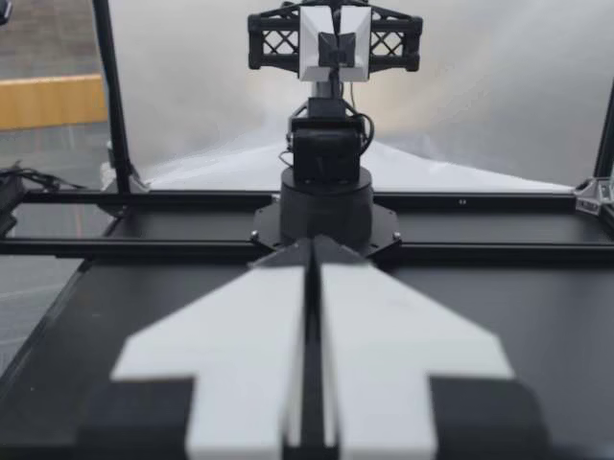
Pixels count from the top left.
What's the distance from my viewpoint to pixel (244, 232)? Pixel (244, 232) sits about 83.6 centimeters away.
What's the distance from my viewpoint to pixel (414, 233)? Pixel (414, 233) sits about 82.1 centimeters away.
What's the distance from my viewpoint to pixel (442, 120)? Pixel (442, 120) sits about 105.8 centimeters away.
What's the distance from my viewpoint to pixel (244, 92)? Pixel (244, 92) sits about 103.7 centimeters away.
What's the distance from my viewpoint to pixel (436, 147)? Pixel (436, 147) sits about 108.2 centimeters away.
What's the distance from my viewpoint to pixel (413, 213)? Pixel (413, 213) sits about 87.8 centimeters away.
